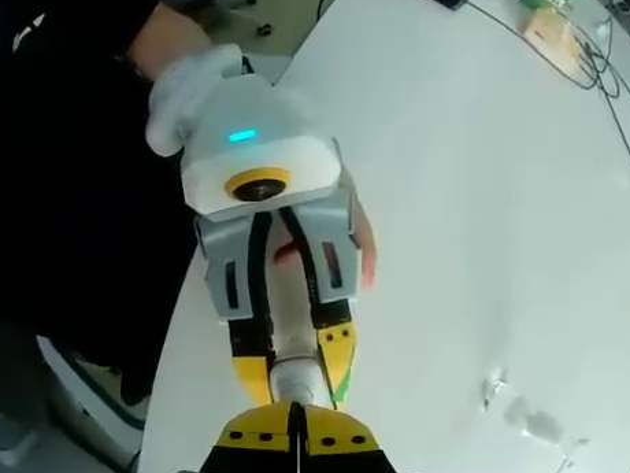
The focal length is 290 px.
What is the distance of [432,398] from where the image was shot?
225mm

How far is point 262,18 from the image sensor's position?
4.080 feet

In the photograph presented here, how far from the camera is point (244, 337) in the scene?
15.3cm

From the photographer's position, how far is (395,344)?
0.760 feet

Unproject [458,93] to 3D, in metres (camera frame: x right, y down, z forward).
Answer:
(0.158, -0.162, 0.269)

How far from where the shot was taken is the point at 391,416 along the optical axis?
22.2 centimetres

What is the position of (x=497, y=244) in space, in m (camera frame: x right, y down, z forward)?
(0.180, 0.004, 0.247)

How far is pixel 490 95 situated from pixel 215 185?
33.4 cm

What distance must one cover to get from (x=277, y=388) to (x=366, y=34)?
1.159 ft

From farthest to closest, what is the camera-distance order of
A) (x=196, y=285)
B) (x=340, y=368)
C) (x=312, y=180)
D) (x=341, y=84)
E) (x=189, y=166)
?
(x=341, y=84) → (x=196, y=285) → (x=340, y=368) → (x=312, y=180) → (x=189, y=166)

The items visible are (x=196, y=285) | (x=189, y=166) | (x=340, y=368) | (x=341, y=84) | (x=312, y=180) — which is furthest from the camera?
(x=341, y=84)

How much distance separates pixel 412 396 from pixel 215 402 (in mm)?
178

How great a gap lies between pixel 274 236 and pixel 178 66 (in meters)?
0.15

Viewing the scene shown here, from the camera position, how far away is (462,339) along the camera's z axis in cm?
23.4

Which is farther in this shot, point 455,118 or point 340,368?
point 455,118

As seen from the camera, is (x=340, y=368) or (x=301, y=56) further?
(x=301, y=56)

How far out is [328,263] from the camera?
160 millimetres

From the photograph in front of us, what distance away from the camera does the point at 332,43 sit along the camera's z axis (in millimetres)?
272

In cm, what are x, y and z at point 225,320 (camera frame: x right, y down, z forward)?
(-5.1, 4.7, 15.5)

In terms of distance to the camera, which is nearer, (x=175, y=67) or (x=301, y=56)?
(x=175, y=67)

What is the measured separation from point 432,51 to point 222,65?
0.29m

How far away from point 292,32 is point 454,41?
1277 millimetres

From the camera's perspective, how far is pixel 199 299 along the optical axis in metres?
0.22
